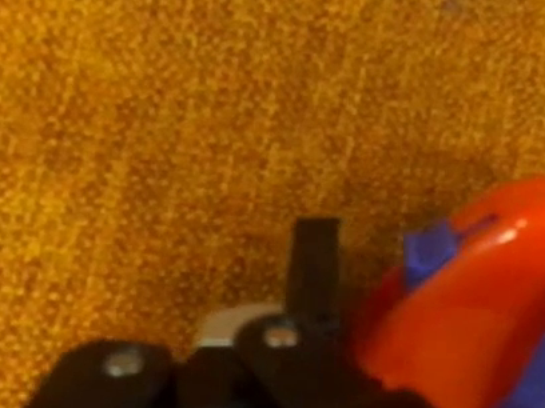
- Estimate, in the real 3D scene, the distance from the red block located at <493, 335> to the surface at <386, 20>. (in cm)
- Looks like 6.3cm.
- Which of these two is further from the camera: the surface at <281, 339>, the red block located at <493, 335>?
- The red block located at <493, 335> is further.
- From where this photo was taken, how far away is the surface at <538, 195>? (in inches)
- Roughly 5.7in.
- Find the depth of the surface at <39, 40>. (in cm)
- It's 16.8cm away.
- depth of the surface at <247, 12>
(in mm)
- About 173mm.
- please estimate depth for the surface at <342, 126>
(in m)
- Roughly 0.173m from the viewpoint.
